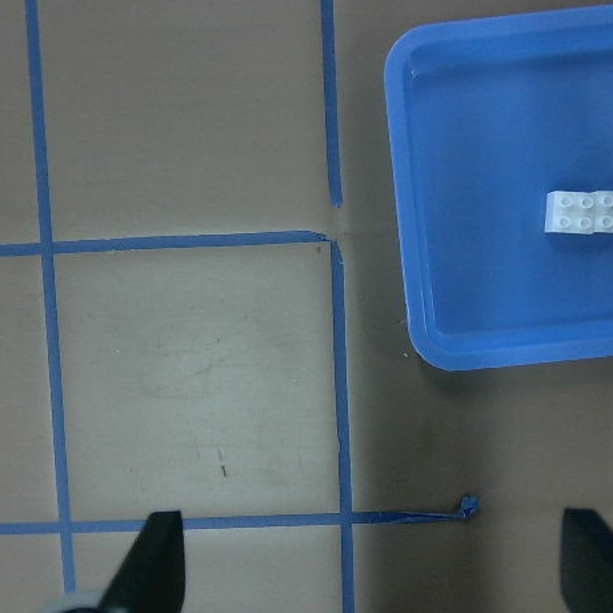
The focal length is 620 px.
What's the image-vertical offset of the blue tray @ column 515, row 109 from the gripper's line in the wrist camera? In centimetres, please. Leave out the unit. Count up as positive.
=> +17
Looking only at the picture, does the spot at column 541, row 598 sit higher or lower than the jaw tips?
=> Lower
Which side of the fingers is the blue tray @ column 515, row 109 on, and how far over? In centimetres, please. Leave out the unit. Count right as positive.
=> +14
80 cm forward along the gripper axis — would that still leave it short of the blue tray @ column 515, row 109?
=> No
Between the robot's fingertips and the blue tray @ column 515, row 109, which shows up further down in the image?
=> The robot's fingertips
